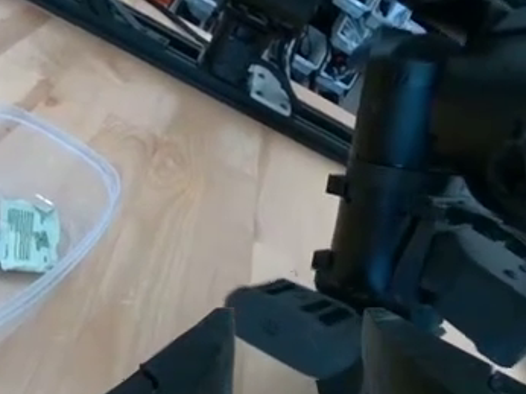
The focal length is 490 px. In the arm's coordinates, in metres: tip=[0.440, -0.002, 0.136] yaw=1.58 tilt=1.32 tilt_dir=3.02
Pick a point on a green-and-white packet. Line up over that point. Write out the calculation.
Green-and-white packet: at (28, 231)
Spot straight below the gripper: below the image
Offset right in the image ≈ -0.082 m
Offset up in the image ≈ 0.141 m
Image right, in the arm's axes = (cos(yaw), sin(yaw)) = (cos(1.58), sin(1.58)) = (-0.009, 1.000)
Image up, in the arm's axes = (-sin(yaw), cos(yaw)) = (-1.000, -0.009)
Move = offset right × image right + offset up × image up = -0.082 × (-0.009, 1.000) + 0.141 × (-1.000, -0.009) = (-0.140, -0.083) m
Goal = tip + move = (0.440, -0.002) + (-0.140, -0.083) = (0.300, -0.085) m
Length of the move = √((-0.140)² + (-0.083)²) = 0.163 m
Already lined up (within 0.02 m)? 0.163 ≥ 0.02, so no
